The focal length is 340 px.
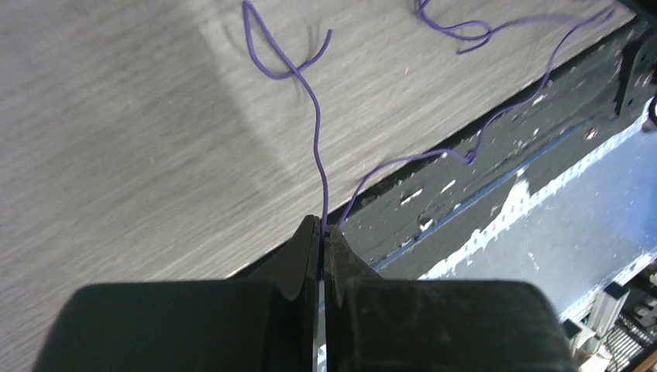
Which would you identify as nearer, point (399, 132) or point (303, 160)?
point (303, 160)

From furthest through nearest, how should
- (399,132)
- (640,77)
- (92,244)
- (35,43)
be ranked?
1. (640,77)
2. (399,132)
3. (92,244)
4. (35,43)

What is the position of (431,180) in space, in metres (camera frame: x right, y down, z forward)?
(0.072, -0.005, 0.233)

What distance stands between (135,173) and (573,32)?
0.282 m

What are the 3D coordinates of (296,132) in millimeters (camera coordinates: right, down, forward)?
(-16, -27, 167)

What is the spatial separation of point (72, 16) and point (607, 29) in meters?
0.321

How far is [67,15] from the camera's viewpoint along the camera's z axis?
108mm

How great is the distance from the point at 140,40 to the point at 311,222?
93mm

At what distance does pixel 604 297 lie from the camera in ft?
1.951

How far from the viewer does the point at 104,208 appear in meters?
0.144

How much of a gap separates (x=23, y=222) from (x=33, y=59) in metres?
0.065

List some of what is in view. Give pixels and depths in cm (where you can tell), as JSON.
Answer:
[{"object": "thin purple cable", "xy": [317, 124]}, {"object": "black base plate", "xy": [496, 170], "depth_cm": 26.3}]

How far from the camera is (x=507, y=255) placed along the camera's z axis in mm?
345

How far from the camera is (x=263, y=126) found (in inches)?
6.23

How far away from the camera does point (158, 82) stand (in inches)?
5.11

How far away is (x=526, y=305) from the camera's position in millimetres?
33

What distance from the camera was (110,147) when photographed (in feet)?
0.437

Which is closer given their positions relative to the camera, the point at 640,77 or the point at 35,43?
the point at 35,43
